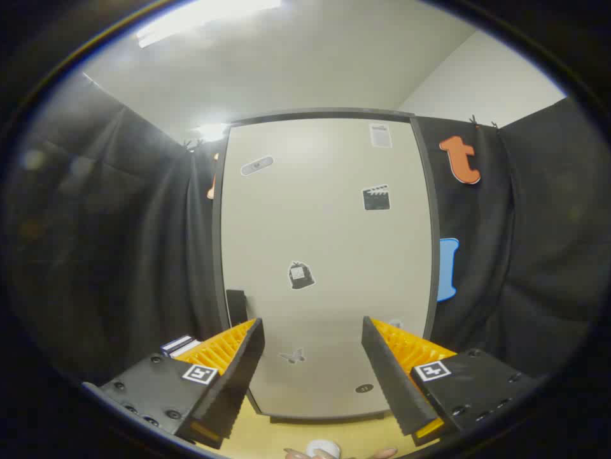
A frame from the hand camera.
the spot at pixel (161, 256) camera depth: 88.4 centimeters
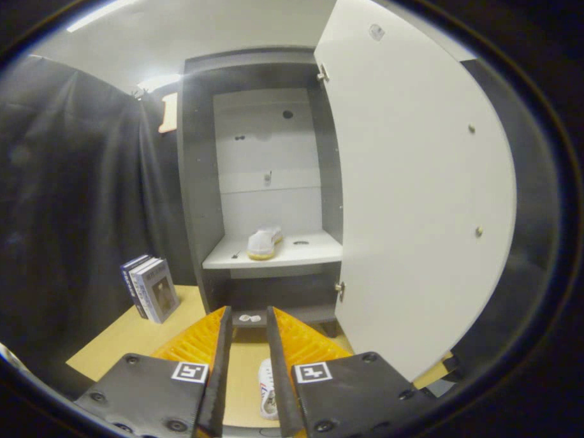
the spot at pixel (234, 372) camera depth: 38.6 centimeters
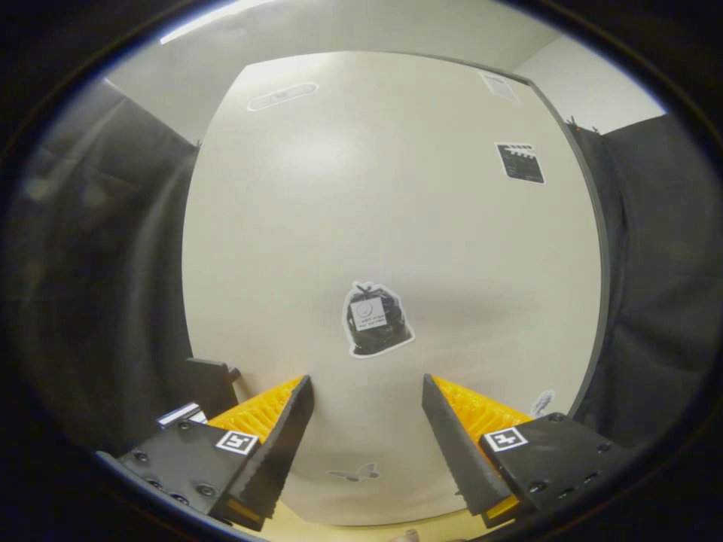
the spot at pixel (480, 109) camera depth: 15.9 centimeters
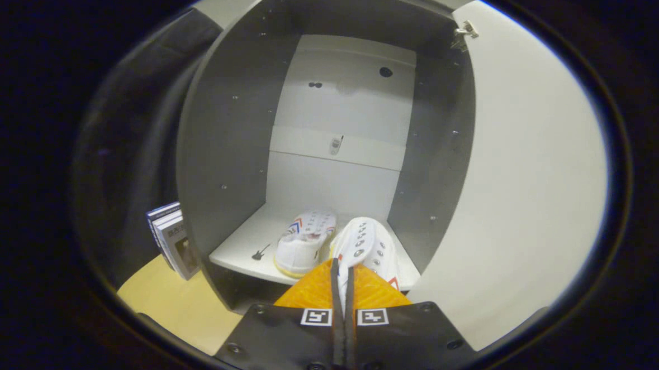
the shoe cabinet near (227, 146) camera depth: 25.5 centimeters
